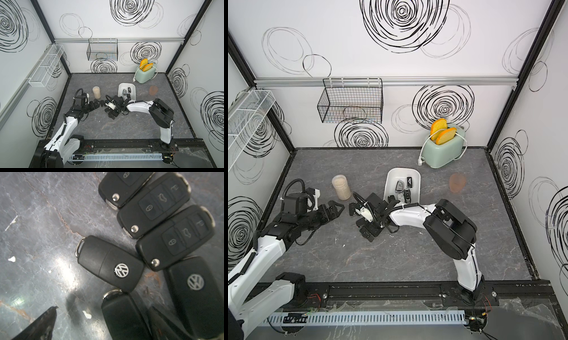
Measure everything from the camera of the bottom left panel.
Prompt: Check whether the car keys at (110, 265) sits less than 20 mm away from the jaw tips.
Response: No.

